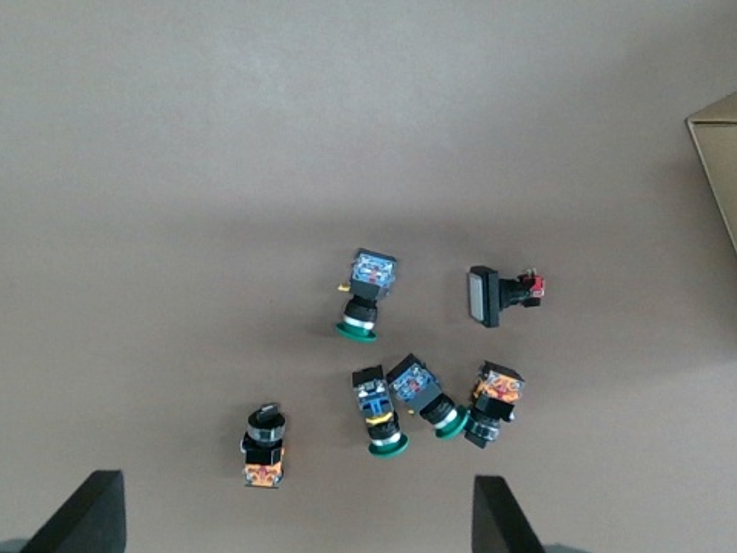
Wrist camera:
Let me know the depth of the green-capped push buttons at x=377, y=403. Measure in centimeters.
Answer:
52.7
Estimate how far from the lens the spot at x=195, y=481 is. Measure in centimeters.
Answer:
57.6
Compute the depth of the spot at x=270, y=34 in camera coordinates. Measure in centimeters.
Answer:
48.5
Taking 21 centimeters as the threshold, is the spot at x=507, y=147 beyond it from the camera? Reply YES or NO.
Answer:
YES
